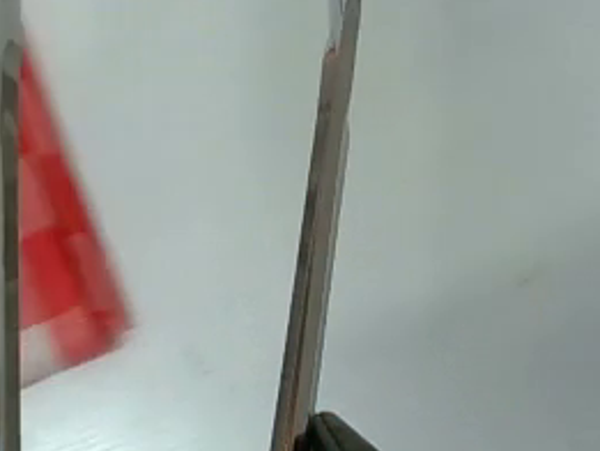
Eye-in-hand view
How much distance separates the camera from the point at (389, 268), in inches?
13.1 inches.
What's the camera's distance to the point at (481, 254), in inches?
13.2 inches.
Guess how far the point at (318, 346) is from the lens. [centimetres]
32.8 centimetres.
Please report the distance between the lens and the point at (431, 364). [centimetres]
32.7 centimetres.
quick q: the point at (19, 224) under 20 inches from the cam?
Yes.
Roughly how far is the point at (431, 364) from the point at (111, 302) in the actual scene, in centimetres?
11.8 centimetres.
